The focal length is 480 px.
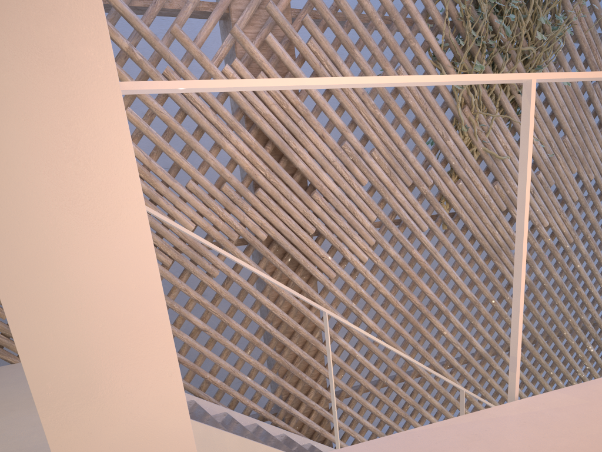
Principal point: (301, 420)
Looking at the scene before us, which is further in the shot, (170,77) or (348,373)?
(348,373)

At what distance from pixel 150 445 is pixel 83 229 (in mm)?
230

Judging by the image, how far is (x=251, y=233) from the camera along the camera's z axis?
2.09 metres

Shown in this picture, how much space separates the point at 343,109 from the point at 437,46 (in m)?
0.50

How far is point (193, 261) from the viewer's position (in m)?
1.85

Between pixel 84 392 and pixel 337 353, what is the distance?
1.88m

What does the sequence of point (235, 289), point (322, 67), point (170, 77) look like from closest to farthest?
1. point (170, 77)
2. point (322, 67)
3. point (235, 289)

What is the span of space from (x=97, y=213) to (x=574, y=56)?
295 centimetres

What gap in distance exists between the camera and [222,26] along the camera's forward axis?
1824 mm

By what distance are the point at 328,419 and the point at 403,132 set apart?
253 centimetres

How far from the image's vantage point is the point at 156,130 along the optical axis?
3.01 m

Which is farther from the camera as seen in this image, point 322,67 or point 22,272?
point 322,67

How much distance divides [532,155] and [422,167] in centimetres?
72

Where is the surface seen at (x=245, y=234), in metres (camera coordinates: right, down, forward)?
(-0.22, -0.73, 1.90)

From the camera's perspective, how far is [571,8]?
7.55 feet

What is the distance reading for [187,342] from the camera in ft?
6.28

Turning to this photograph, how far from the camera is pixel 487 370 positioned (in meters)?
2.84

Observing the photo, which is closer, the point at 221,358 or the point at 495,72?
the point at 221,358

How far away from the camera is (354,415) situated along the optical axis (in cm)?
239

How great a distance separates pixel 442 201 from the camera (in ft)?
7.61

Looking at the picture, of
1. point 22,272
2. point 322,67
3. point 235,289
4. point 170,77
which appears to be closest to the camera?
point 22,272

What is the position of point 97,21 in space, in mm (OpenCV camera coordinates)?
(-176, -344, 417)

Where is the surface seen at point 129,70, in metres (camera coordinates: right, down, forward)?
(-1.02, -2.07, 2.87)
